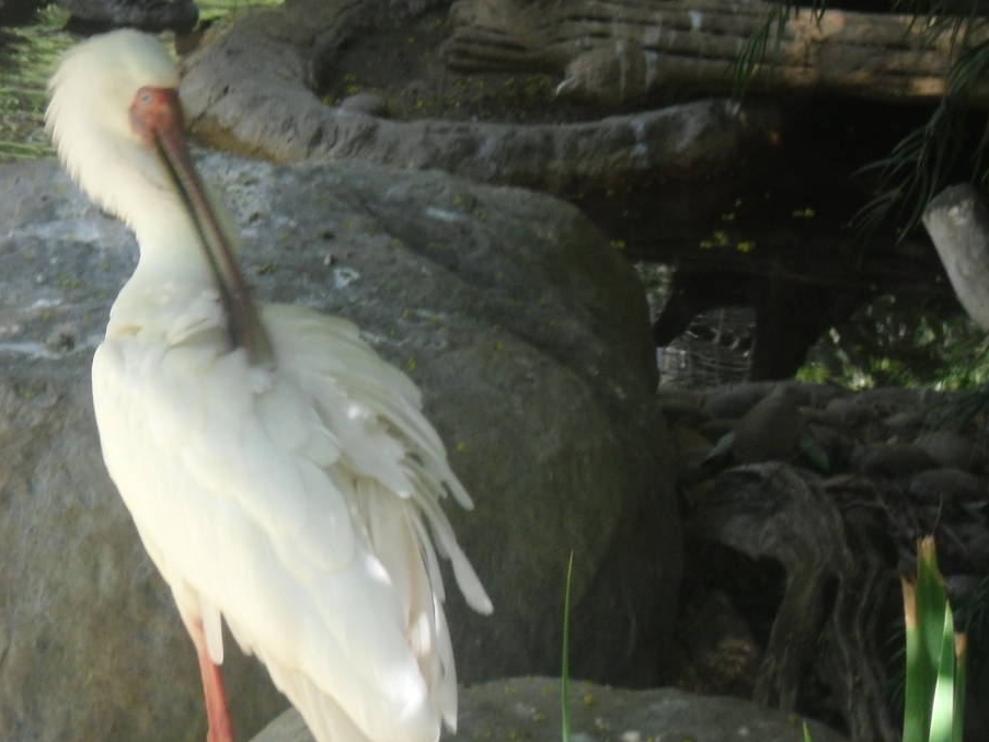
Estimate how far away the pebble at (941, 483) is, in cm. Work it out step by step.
Opposite edges: (906, 486), (985, 484)
True size ≈ 9.8 cm
Size in the image = √((985 − 906)² + (486 − 484)²) = 79 px
Focal length ≈ 4660 px
Distance = focal length × true size ÷ size in the image = 4660 × 9.8 ÷ 79 = 578.1 cm
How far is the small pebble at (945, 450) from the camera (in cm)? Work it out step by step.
Opposite edges: (915, 445), (976, 452)
True size ≈ 7.9 cm
Size in the image = √((976 − 915)² + (452 − 445)²) = 61 px
Distance = focal length × true size ÷ size in the image = 4660 × 7.9 ÷ 61 = 603.5 cm
